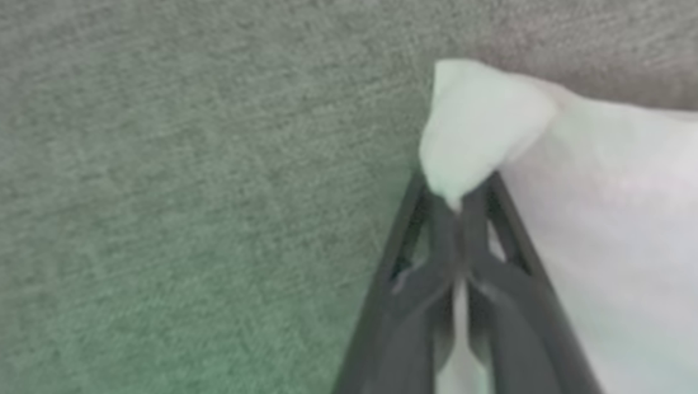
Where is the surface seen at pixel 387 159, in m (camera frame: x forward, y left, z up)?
(0.105, -0.006, 0.006)

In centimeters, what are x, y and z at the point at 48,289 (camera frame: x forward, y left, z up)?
(11.4, 4.8, -1.4)

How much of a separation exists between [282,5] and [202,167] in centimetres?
2.9

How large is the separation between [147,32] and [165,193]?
2.6cm

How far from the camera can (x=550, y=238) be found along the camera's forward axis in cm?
9.9

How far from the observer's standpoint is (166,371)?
0.115 meters

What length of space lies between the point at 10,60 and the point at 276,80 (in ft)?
0.140

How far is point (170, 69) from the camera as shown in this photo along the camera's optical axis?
10.6cm

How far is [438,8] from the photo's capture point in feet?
0.328

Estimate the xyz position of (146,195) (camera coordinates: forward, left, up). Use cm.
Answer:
(11.0, 3.3, 0.1)

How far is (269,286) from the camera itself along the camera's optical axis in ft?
0.362

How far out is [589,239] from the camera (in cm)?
9.9

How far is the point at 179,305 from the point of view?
112 millimetres

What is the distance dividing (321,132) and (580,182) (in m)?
0.043

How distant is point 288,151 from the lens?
107mm

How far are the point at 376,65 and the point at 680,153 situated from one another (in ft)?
0.173

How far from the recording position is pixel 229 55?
10.5 centimetres
